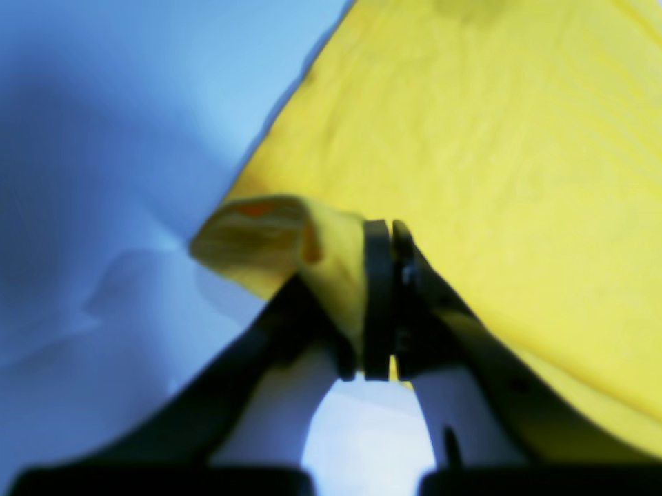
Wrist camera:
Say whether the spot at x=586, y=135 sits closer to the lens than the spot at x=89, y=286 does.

no

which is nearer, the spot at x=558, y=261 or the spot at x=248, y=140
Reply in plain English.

Pretty sure it's the spot at x=248, y=140.

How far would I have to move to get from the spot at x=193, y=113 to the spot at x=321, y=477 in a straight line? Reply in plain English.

Straight line: 19.5 cm.

